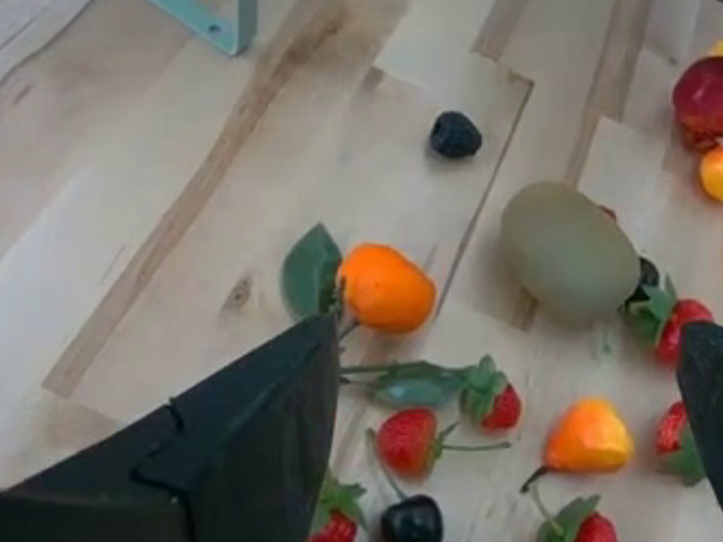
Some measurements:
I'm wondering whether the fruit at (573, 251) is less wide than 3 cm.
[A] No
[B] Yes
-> [A] No
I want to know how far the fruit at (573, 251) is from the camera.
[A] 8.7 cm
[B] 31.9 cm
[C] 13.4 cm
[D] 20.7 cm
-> [B] 31.9 cm
